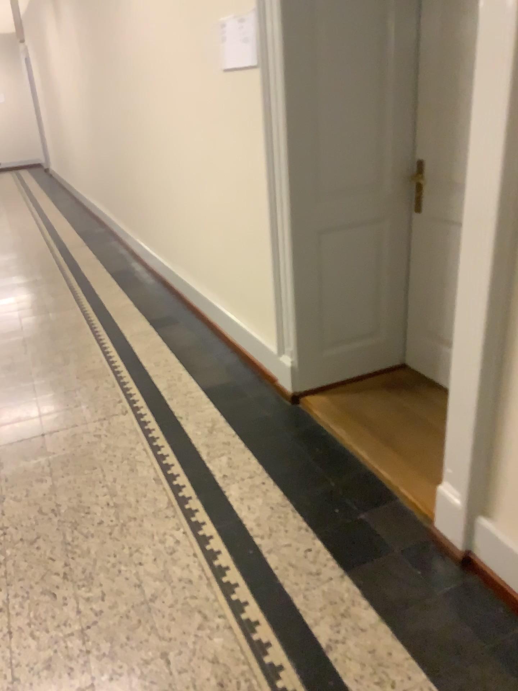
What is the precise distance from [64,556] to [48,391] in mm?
1311

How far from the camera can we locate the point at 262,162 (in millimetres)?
2684

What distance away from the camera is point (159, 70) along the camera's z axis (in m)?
3.84

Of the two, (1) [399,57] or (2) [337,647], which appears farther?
(1) [399,57]

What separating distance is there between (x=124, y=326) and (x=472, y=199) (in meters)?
2.87

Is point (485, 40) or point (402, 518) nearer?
point (485, 40)

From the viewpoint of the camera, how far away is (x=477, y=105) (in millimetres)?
1363

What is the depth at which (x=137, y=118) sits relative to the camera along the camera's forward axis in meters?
4.60

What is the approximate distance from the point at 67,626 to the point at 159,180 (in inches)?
135

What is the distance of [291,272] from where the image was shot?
8.46 feet

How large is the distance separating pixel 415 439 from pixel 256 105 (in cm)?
166

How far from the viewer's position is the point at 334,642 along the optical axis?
5.24 ft

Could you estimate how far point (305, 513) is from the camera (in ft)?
6.84

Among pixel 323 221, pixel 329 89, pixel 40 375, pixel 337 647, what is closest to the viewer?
pixel 337 647

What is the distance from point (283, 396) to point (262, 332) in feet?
1.40

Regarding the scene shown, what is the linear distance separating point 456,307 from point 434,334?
116cm

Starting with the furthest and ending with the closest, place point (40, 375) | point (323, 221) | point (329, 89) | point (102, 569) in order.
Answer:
1. point (40, 375)
2. point (323, 221)
3. point (329, 89)
4. point (102, 569)

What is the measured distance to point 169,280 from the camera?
4898 millimetres

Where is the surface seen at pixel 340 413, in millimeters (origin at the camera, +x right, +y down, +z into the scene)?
(379, 346, 2631)

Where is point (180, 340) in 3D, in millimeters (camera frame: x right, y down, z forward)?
(-490, 14, 3619)

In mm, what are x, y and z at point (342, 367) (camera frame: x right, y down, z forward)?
(421, 145, 2824)

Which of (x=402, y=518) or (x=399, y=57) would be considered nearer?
(x=402, y=518)

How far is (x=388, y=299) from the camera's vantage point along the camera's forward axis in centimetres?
281
